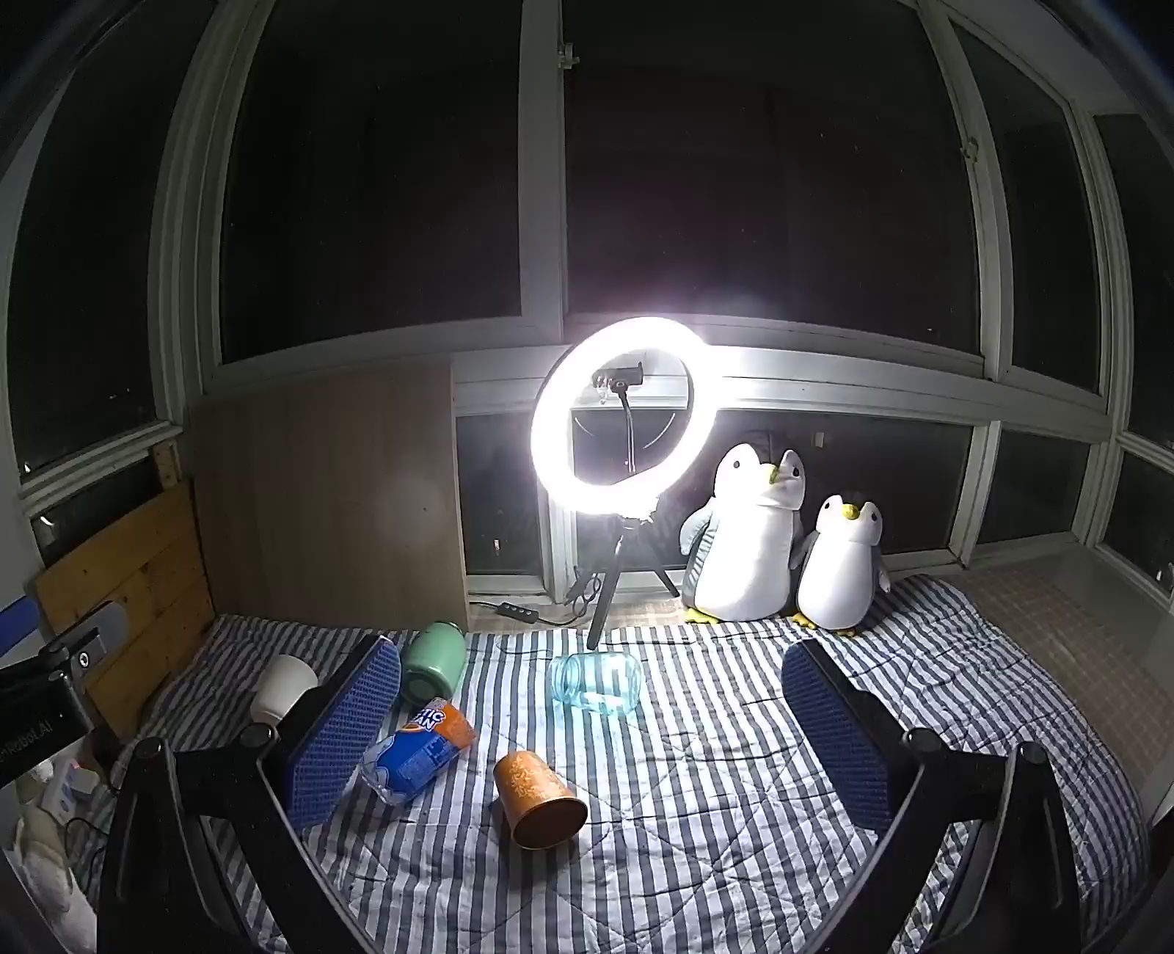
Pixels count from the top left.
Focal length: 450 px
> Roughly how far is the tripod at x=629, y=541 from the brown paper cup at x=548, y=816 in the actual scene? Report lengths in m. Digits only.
0.406
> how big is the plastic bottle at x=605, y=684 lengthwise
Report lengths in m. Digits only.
0.117
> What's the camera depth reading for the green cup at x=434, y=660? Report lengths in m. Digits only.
0.508
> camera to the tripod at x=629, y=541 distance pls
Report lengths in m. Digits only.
0.668
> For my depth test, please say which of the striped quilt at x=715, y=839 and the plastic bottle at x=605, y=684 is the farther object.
plastic bottle
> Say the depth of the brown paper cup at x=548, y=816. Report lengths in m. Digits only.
0.357
